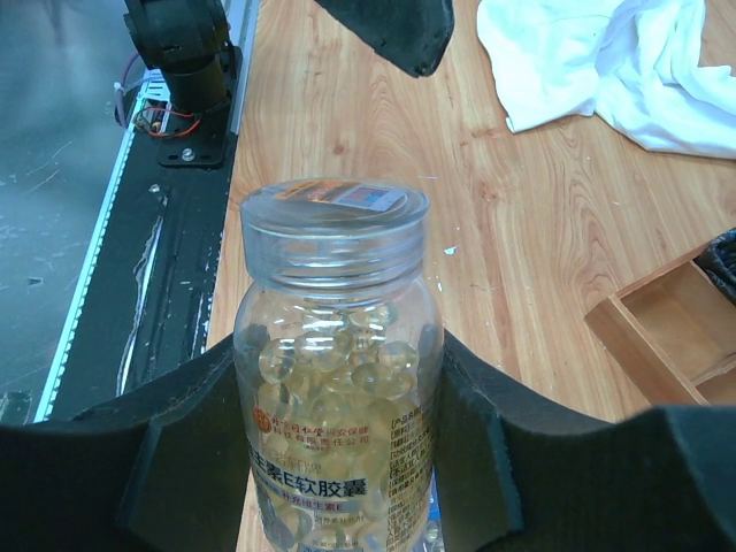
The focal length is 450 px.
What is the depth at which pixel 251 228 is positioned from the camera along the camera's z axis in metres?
0.082

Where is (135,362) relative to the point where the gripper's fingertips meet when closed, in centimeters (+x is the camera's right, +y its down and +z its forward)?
(-19.0, 5.7, 23.2)

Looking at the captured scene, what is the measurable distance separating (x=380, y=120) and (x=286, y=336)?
48.0 cm

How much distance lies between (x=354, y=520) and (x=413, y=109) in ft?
1.654

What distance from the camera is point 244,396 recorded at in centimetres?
9.9

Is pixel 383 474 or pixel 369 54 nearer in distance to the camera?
pixel 383 474

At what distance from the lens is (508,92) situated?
0.540 meters

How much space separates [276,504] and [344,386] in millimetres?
40

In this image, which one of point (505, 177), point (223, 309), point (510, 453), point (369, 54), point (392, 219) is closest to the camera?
point (510, 453)

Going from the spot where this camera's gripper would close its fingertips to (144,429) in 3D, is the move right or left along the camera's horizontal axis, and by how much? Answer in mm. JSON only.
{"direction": "left", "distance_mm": 26}

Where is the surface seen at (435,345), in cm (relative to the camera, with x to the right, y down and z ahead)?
(1.5, 1.6, 9.6)

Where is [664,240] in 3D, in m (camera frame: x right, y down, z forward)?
(0.303, -0.032, 0.449)

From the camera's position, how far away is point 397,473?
0.097 metres

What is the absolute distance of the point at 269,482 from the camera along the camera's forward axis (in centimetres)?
10.0

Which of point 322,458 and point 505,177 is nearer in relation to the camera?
point 322,458

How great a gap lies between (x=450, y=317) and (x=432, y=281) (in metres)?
0.039

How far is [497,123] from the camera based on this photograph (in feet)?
1.716

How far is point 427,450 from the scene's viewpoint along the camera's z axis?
0.102 metres

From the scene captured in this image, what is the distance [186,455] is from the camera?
80 mm

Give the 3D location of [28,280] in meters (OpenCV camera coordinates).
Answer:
(-0.315, 0.007, 0.414)

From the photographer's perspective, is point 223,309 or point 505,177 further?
point 505,177

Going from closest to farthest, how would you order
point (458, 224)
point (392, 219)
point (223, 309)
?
point (392, 219) < point (223, 309) < point (458, 224)

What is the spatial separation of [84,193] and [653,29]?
667 millimetres

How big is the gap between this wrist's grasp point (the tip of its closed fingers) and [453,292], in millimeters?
284

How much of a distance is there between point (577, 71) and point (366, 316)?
0.560 metres

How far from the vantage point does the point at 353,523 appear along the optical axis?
10.0cm

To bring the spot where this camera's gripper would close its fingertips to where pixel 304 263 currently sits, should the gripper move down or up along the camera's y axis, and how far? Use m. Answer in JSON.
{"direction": "up", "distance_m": 0.021}
